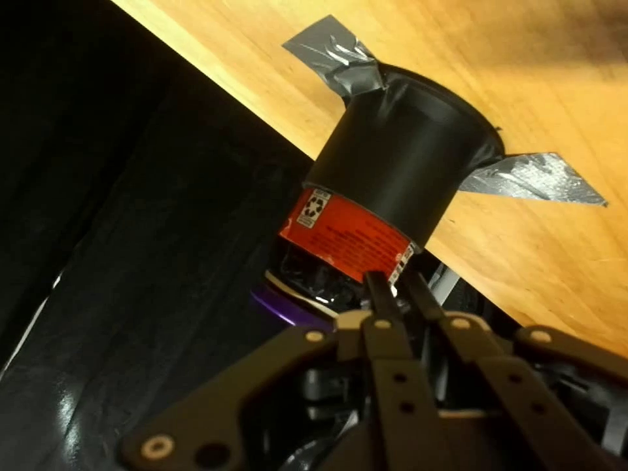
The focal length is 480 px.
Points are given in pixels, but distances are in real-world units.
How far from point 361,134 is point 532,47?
9.4 cm

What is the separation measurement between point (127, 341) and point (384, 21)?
0.658m

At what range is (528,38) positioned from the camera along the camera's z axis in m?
0.169

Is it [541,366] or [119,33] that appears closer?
[541,366]

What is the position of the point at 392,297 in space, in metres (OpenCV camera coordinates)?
(0.024, 0.019, 0.148)

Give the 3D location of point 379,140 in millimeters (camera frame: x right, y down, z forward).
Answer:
(33, -48, 243)

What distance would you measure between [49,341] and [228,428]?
0.691 m

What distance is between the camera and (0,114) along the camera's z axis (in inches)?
22.01

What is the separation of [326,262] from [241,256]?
0.557 m

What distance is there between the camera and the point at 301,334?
0.393ft

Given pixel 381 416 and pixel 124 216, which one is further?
pixel 124 216

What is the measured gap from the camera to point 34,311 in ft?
2.132

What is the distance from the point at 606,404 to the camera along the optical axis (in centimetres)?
10.5

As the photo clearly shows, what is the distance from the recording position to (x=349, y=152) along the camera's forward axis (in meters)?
0.247

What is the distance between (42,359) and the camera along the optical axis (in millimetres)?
672

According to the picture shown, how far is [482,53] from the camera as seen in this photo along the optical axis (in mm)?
191

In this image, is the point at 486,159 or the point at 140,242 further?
the point at 140,242
